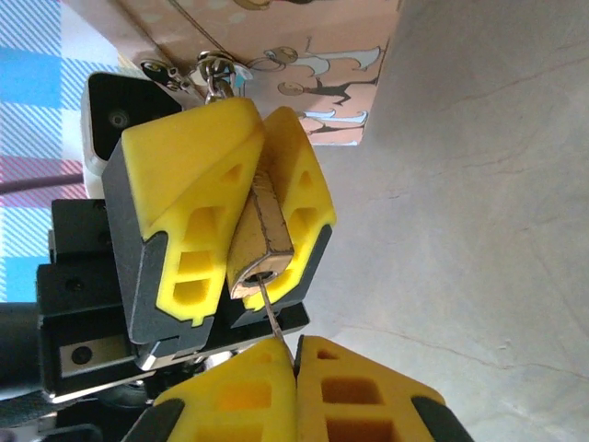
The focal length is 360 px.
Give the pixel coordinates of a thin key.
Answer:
(275, 326)

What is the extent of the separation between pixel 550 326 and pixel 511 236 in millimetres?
37

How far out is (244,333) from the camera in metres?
0.14

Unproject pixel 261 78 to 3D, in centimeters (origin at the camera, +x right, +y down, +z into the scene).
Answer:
(-1.0, -5.0, 12.5)

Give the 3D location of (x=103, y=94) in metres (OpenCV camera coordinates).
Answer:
(-0.081, -0.056, 0.156)

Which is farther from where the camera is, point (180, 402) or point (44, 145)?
point (44, 145)

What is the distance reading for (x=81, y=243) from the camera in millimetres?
129

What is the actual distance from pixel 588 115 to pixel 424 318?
11.5 centimetres

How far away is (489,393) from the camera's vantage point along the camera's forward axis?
0.516 ft

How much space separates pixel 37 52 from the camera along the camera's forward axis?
600 mm

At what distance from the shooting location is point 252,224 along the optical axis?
0.307ft

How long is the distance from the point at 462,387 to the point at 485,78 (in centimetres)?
14.3

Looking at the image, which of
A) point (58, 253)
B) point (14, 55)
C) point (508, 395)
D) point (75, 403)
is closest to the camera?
point (58, 253)

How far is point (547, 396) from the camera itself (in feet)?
0.45

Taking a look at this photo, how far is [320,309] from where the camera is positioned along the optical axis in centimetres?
29.3

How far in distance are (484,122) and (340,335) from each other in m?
0.17

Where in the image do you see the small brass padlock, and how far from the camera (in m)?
(259, 235), 0.091 m

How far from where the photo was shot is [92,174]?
16.2cm

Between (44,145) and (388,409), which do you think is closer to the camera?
(388,409)
